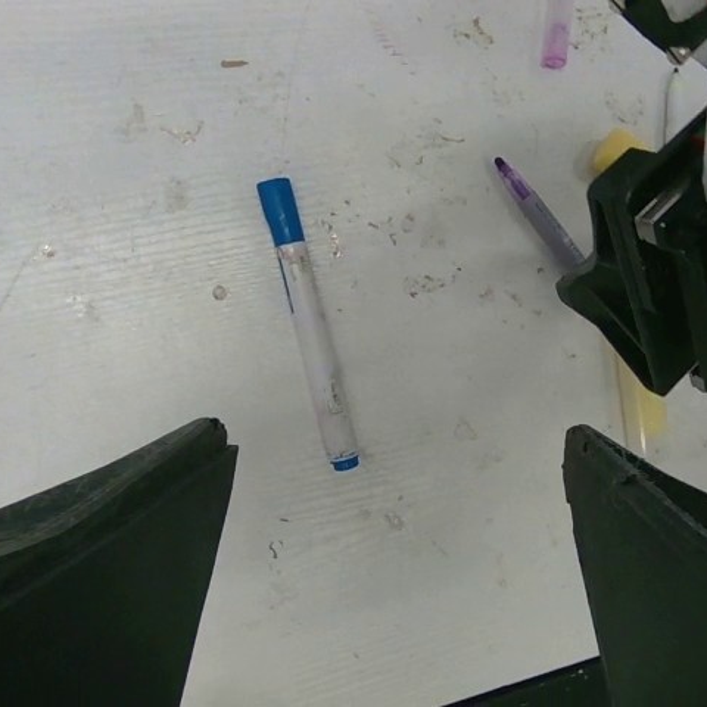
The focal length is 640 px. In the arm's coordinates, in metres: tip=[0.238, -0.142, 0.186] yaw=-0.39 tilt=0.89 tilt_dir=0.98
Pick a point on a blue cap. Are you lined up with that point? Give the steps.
Blue cap: pixel (280, 211)
Going straight down, the gripper lands at: (325, 388)
Offset right in the picture ≈ -0.023 m
Offset up in the picture ≈ 0.085 m
Picture right, in the arm's axes = (cos(yaw), sin(yaw)) = (cos(-0.39), sin(-0.39)) = (0.925, -0.380)
Picture up, in the arm's axes = (-sin(yaw), cos(yaw)) = (0.380, 0.925)
Move = offset right · picture right + offset up · picture up = -0.023 · (0.925, -0.380) + 0.085 · (0.380, 0.925) = (0.011, 0.087) m
Goal = tip + move = (0.238, -0.142) + (0.011, 0.087) = (0.249, -0.055) m
Length of the move = √(0.011² + 0.087²) = 0.088 m
Lined up (within 0.02 m)? 0.088 ≥ 0.02, so no
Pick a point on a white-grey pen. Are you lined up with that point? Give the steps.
White-grey pen: pixel (314, 346)
Going straight down, the gripper lands at: (325, 388)
Offset right in the picture ≈ -0.005 m
Offset up in the picture ≈ 0.021 m
Picture right, in the arm's axes = (cos(yaw), sin(yaw)) = (cos(-0.39), sin(-0.39)) = (0.925, -0.380)
Picture up, in the arm's axes = (-sin(yaw), cos(yaw)) = (0.380, 0.925)
Move = offset right · picture right + offset up · picture up = -0.005 · (0.925, -0.380) + 0.021 · (0.380, 0.925) = (0.003, 0.021) m
Goal = tip + move = (0.238, -0.142) + (0.003, 0.021) = (0.241, -0.121) m
Length of the move = √(0.003² + 0.021²) = 0.021 m
Lined up (within 0.02 m)? 0.021 ≥ 0.02, so no
